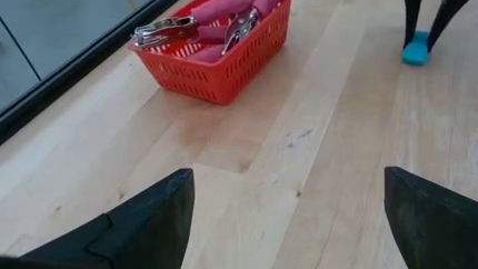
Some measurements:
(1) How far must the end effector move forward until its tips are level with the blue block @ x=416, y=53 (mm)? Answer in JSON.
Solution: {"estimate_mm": 252}
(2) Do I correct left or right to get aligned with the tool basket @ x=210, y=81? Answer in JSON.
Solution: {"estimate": "left"}
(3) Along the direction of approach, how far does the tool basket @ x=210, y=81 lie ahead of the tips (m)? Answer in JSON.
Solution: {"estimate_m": 0.218}
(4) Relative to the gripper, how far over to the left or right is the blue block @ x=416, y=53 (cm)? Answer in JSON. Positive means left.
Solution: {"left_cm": -14.8}
